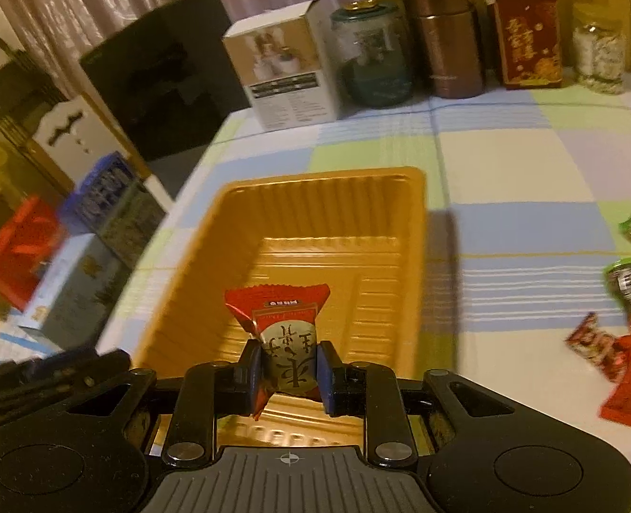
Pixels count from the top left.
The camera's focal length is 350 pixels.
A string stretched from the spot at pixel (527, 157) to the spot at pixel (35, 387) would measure 49.2 cm.
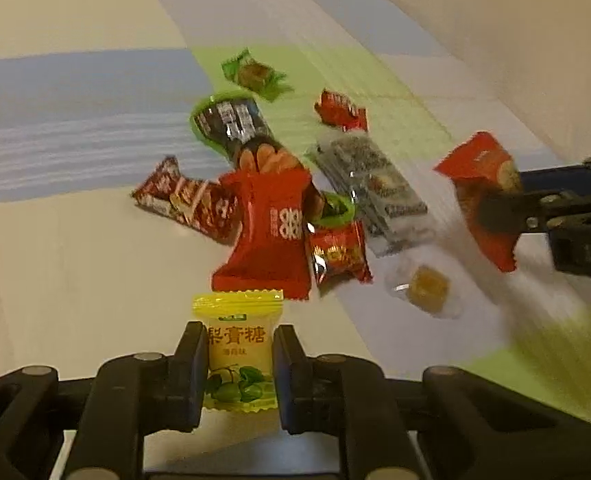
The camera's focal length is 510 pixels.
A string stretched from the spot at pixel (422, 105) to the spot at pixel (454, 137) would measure 4.1 cm.
